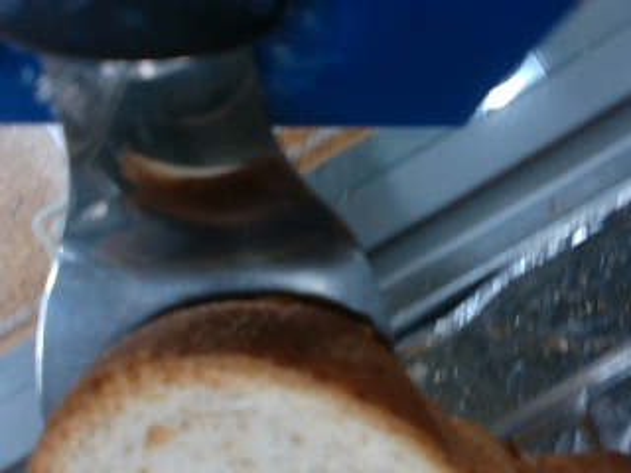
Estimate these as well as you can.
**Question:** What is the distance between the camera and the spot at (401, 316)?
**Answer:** About 132 mm.

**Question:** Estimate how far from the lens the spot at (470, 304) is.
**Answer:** About 134 mm.

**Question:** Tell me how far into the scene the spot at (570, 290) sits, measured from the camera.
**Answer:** About 152 mm.

